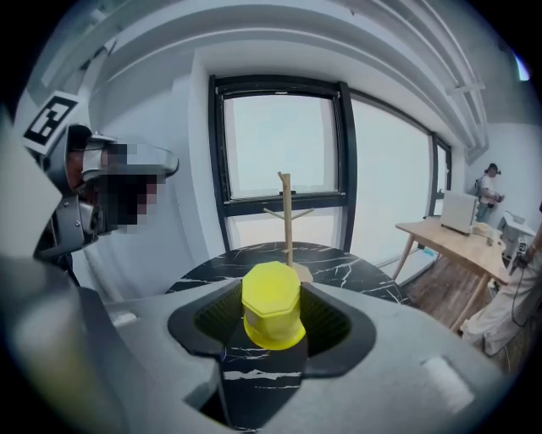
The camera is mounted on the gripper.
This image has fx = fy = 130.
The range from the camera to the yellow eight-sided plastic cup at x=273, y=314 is 75 mm.
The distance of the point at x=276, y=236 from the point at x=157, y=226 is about 757 mm.
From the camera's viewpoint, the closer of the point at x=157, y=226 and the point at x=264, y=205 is the point at x=157, y=226.
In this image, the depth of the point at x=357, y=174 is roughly 880 mm.
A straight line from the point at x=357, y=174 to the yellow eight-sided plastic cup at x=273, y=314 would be 1132 mm long.
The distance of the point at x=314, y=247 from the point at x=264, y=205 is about 412 mm.
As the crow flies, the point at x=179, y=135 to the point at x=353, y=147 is 1024 mm.
